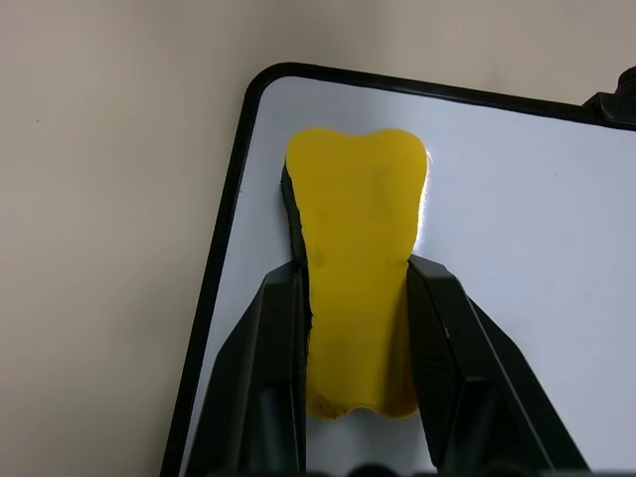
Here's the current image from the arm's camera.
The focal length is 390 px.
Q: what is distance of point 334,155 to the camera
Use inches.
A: Estimated at 3.9 inches.
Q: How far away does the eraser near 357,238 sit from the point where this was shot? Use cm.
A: 9.5 centimetres.
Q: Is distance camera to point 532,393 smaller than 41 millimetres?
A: no
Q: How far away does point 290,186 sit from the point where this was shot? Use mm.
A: Around 98 millimetres.
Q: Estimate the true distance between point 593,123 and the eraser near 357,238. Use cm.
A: I get 8.5 centimetres.
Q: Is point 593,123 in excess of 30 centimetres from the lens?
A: no
